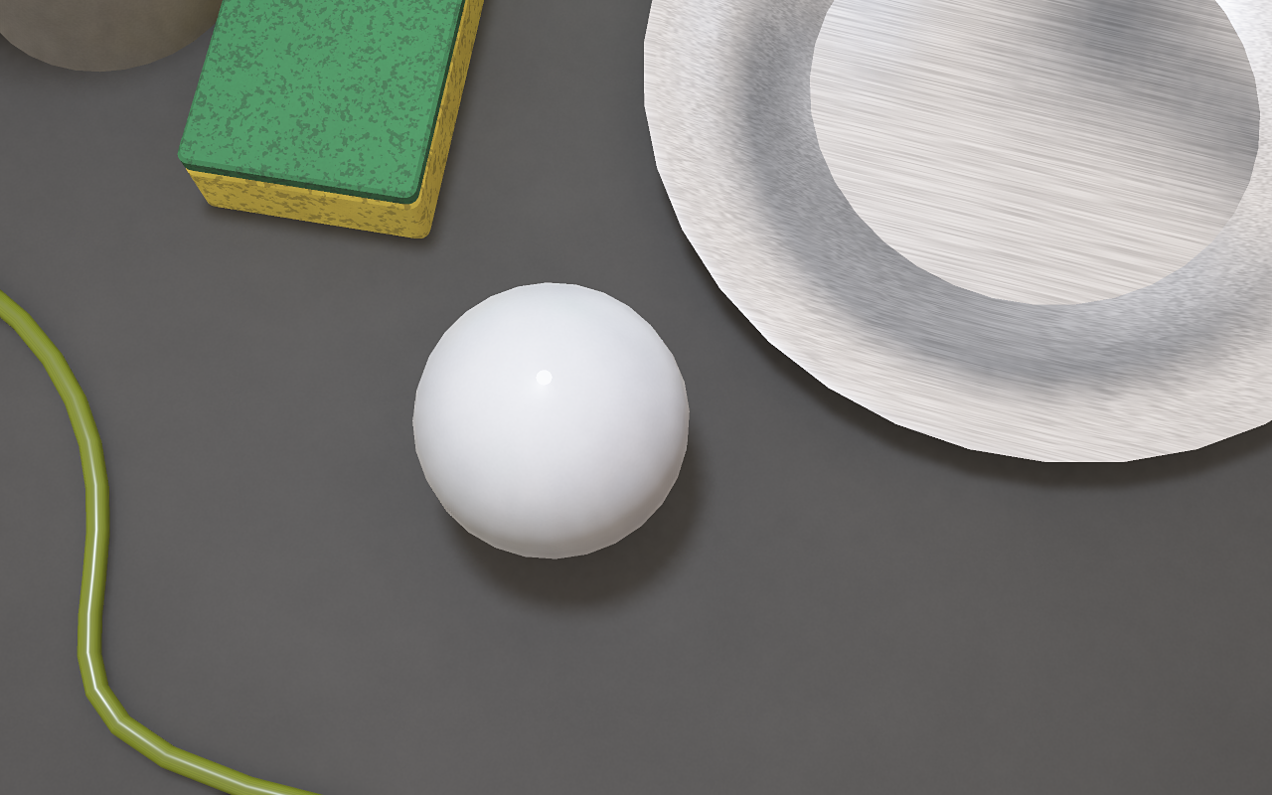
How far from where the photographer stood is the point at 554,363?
1.036 ft

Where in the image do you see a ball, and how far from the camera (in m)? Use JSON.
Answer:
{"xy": [551, 420], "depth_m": 0.313}

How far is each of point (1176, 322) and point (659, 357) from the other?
0.148 meters

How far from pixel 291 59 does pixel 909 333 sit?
18.0cm

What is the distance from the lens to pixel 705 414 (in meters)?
0.382

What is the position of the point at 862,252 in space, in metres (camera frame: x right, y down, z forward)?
(0.062, -0.039, 0.389)

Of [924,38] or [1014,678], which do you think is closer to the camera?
[1014,678]

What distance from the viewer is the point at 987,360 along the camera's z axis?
1.231 feet

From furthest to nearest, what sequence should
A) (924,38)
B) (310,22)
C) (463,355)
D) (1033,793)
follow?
(924,38)
(310,22)
(1033,793)
(463,355)

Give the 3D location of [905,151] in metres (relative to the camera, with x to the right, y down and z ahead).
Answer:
(0.076, -0.069, 0.401)

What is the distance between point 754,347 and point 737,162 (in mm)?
51

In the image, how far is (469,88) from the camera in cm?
41.1

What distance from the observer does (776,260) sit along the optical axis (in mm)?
381

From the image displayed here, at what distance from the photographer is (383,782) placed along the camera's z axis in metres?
0.353

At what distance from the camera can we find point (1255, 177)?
15.70 inches

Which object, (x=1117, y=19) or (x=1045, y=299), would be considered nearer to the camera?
(x=1045, y=299)

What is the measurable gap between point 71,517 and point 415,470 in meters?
0.090

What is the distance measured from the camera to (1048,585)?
1.209 ft
